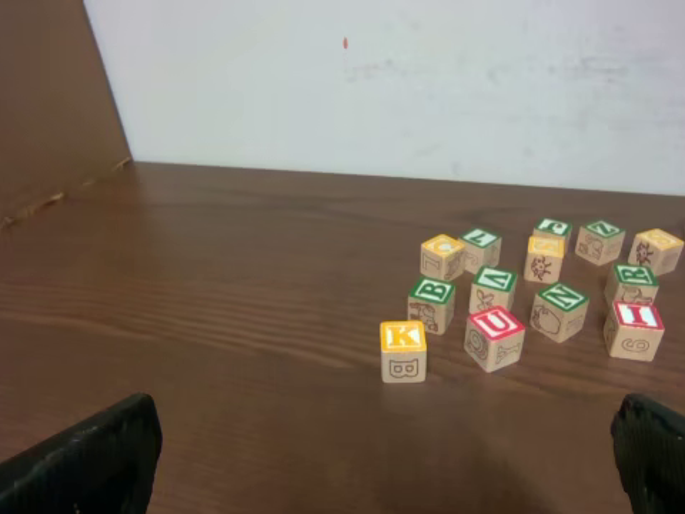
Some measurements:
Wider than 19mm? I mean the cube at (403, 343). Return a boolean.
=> True
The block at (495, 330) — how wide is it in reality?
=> For the block at (495, 330), the width is 45mm.
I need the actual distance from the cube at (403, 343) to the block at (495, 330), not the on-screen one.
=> Measured in 3D, the distance from the cube at (403, 343) to the block at (495, 330) is 65mm.
